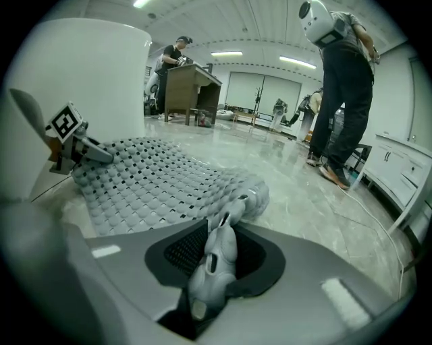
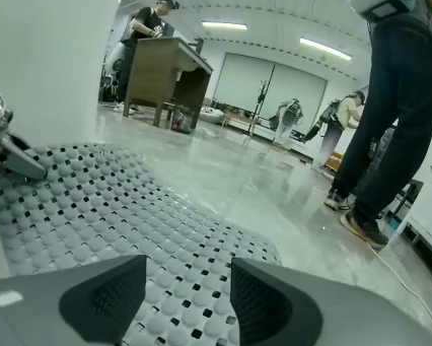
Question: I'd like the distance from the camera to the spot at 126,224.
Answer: Roughly 209 mm.

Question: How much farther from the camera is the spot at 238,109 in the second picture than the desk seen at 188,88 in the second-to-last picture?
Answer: 3531 mm.

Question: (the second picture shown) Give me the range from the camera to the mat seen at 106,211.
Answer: Roughly 215 mm.

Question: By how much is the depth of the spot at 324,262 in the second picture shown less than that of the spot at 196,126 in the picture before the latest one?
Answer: 857 mm.

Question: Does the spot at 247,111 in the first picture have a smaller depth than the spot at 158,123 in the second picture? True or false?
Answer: False.

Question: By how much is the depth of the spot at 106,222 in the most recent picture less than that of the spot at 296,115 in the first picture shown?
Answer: 1425 mm.

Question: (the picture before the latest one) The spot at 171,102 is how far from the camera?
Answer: Roughly 1046 mm.

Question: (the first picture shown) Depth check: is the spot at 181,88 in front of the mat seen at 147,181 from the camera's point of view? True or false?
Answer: False.

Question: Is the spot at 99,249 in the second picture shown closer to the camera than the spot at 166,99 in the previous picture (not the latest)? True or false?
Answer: True.

